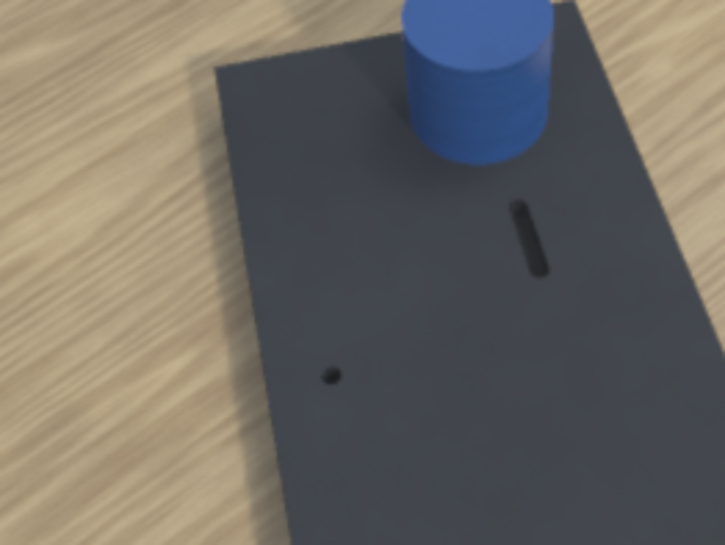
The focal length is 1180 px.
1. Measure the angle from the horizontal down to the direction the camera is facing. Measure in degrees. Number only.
57
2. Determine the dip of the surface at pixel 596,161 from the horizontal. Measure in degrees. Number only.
0
